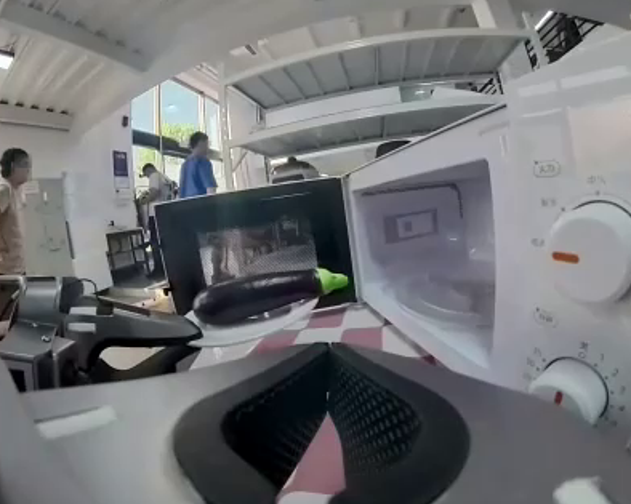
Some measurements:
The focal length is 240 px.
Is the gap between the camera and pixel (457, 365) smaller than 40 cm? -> yes
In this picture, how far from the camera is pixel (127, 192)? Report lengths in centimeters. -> 340.3 cm
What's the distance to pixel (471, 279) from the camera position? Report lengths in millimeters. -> 360 mm
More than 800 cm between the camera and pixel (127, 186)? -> no
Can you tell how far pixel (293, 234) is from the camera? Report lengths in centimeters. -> 43.2 cm
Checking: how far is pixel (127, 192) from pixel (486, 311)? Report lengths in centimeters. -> 470.1 cm
